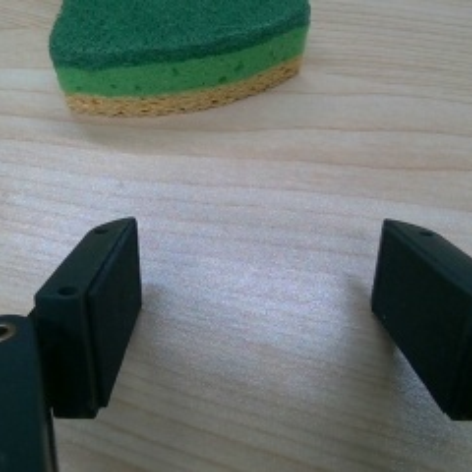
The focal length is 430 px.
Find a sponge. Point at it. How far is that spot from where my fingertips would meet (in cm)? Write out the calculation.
Where the fingertips would meet: at (257, 268), depth ~ 11.2 cm
Sponge: at (152, 58), depth ~ 11.7 cm
Ahead = object depth - fingertip depth = 11.7 - 11.2 = 0.5 cm
Right of the fingertips ~ -2.8 cm
Down from the fingertips ~ -5.8 cm
Distance = sqrt(ahead**2 + right**2 + down**2) = sqrt(0.5**2 + (-2.8)**2 + (-5.8)**2) = 6.5 cm
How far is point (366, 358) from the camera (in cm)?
10.4
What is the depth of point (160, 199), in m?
0.124
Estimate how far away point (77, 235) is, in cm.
11.8
